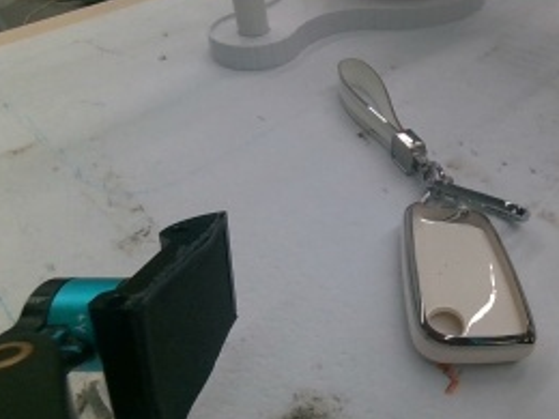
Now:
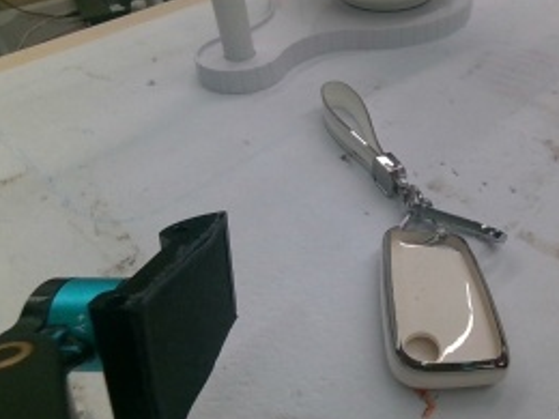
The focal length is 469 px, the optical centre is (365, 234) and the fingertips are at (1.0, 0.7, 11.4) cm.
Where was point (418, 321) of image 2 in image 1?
[441, 296]
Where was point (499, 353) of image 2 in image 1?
[525, 329]
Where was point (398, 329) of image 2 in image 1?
[422, 304]
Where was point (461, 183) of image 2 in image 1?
[480, 163]
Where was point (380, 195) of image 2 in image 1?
[398, 173]
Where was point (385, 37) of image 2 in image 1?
[402, 17]
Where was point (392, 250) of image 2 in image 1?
[413, 226]
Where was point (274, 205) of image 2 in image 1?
[290, 180]
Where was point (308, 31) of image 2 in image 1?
[323, 8]
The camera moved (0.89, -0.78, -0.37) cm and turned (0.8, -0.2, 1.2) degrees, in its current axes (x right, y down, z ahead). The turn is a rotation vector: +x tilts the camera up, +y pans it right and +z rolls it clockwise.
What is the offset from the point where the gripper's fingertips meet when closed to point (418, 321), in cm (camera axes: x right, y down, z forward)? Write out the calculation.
In image 1: (441, 296)
Lens distortion: small
Corrected for the turn = (441, 296) rotated by (-0.8, 0.2, -1.2) degrees = (444, 301)
Disparity in x = 444 − 418 = 26 px
Pixels from centre = 444 − 365 = 79 px
Depth = (focal length × move right − pixels from centre × move ahead) / disparity = (469 × 0.89 − 79 × (-0.37)) / 26 = (417.41 − (-29.23)) / 26 = 446.64 / 26 = 17.2 cm
Right of the camera = (x − centre x) × depth / focal length = (418 − 365) × 17.2 / 469 = 1.9 cm
Down from the camera = (y − centre y) × depth / focal length = (321 − 234) × 17.2 / 469 = 3.2 cm
Offset = (right, down, depth) − fingertips = (1.9, 3.2, 17.2) − (1.0, 0.7, 11.4) = (0.9, 2.5, 5.8) cm
Would closing now pinch that exact spot? no
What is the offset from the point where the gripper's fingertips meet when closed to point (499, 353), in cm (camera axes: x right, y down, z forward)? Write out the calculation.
In image 1: (525, 329)
Lens distortion: small
Corrected for the turn = (525, 329) rotated by (-0.8, 0.2, -1.2) degrees = (529, 333)
Disparity in x = 529 − 499 = 30 px
Pixels from centre = 529 − 365 = 164 px
Depth = (focal length × move right − pixels from centre × move ahead) / disparity = (469 × 0.89 − 164 × (-0.37)) / 30 = (417.41 − (-60.68)) / 30 = 478.09 / 30 = 15.9 cm
Right of the camera = (x − centre x) × depth / focal length = (499 − 365) × 15.9 / 469 = 4.5 cm
Down from the camera = (y − centre y) × depth / focal length = (353 − 234) × 15.9 / 469 = 4.0 cm
Offset = (right, down, depth) − fingertips = (4.5, 4.0, 15.9) − (1.0, 0.7, 11.4) = (3.5, 3.3, 4.5) cm
Would closing now pinch that exact spot? no
